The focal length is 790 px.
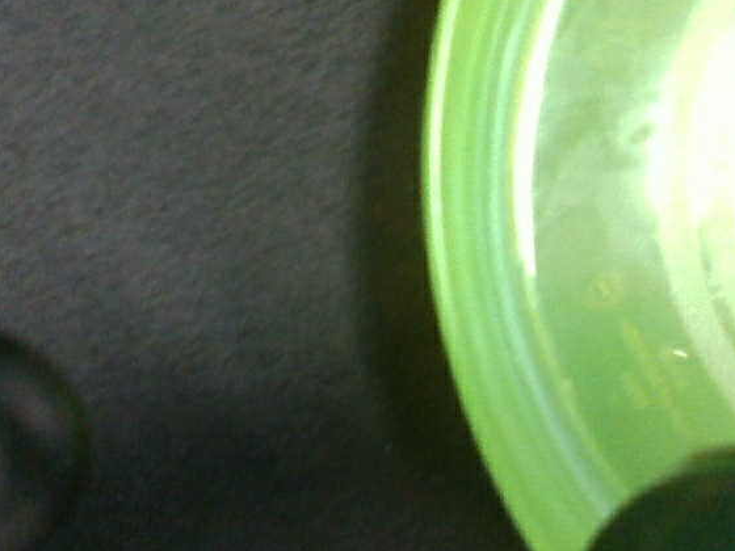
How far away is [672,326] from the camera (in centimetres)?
12.0

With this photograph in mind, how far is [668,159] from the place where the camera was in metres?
0.12

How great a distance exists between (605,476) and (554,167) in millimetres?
46

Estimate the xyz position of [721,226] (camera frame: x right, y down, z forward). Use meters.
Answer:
(0.053, -0.007, 0.121)

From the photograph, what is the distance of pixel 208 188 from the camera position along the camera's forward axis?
123mm

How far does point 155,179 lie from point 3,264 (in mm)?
26

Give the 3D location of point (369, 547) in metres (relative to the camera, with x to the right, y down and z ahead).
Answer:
(0.000, 0.041, 0.121)

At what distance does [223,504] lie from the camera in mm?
122

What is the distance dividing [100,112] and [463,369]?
0.07 metres

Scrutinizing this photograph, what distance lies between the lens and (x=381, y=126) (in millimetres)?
122

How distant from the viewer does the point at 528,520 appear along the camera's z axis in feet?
0.33

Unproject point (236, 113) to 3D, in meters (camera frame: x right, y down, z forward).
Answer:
(-0.020, -0.025, 0.123)

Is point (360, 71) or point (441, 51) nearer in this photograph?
point (441, 51)

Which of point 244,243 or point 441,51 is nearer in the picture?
point 441,51

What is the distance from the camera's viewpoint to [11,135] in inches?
4.84

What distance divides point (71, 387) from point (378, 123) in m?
0.06

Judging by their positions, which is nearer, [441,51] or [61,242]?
[441,51]

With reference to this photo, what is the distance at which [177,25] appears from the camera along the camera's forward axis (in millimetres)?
123

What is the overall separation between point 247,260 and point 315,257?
10 mm

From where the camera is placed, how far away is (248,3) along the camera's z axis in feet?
0.40
